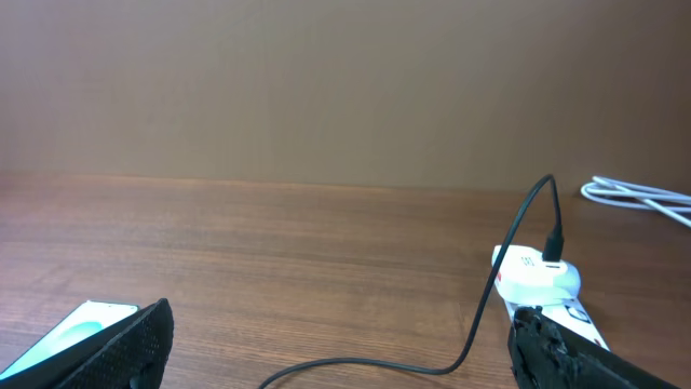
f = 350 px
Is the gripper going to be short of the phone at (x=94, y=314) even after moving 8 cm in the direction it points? yes
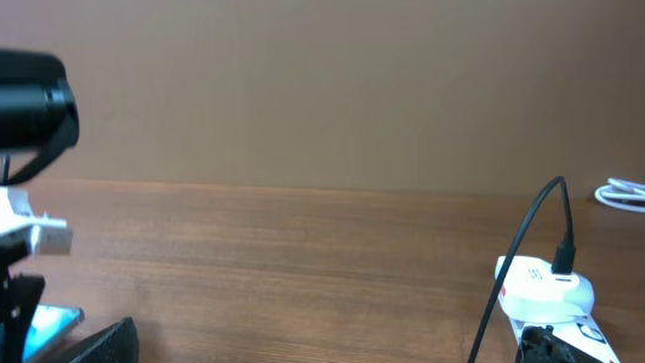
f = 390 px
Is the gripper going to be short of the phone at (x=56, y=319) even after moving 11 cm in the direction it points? yes
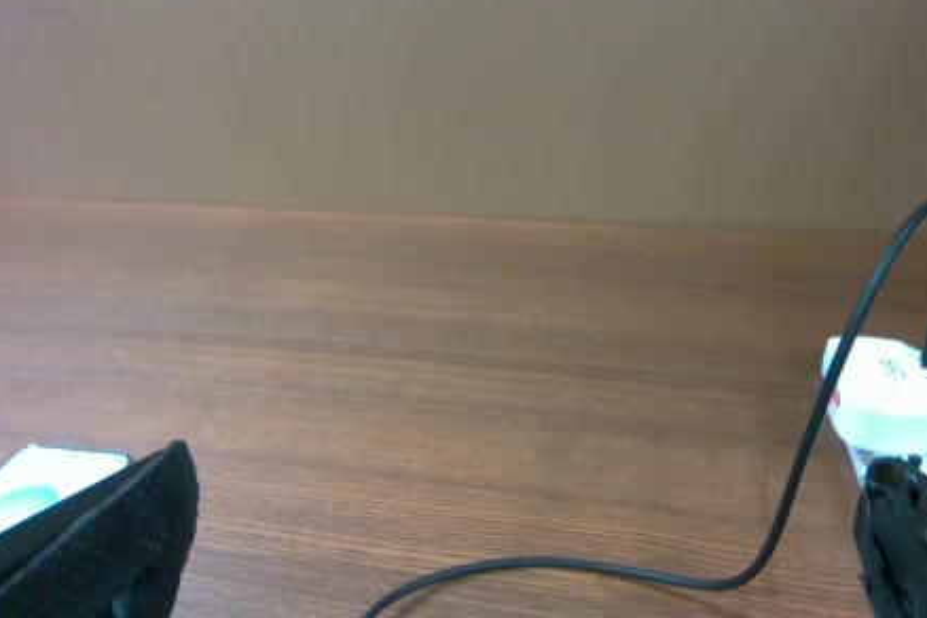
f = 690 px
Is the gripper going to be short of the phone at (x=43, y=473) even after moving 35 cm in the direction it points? no
